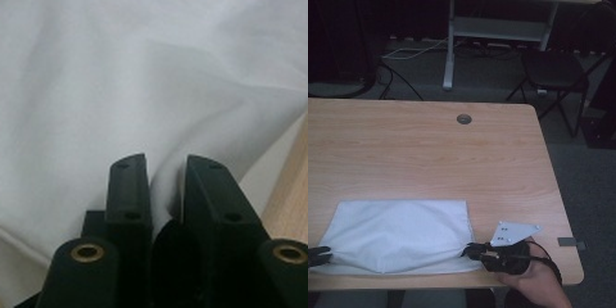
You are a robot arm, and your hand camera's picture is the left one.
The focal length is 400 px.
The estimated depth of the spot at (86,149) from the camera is 162 mm.
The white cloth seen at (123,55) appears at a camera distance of 200 mm.
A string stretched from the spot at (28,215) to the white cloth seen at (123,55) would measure 99 mm.
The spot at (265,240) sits 75 mm from the camera.
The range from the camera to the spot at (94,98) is 178 mm.
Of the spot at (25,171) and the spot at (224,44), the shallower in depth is the spot at (25,171).
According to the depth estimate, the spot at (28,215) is 138 mm from the camera.
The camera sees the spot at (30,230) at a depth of 131 mm.
